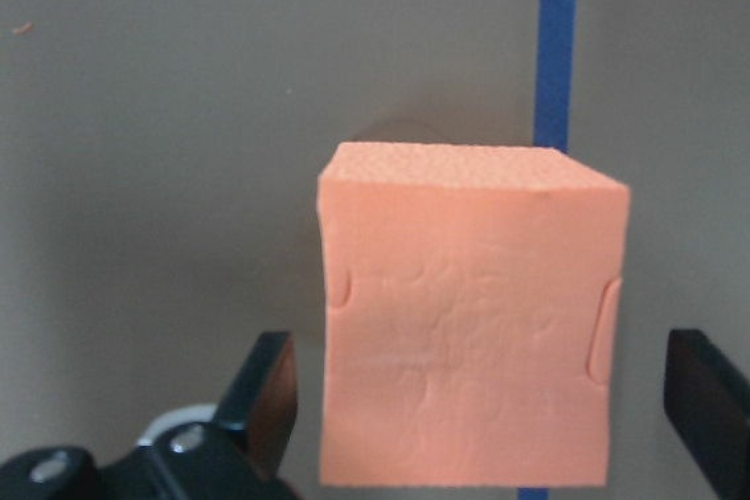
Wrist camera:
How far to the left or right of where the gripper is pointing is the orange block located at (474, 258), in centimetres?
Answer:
Left 0.3 centimetres.
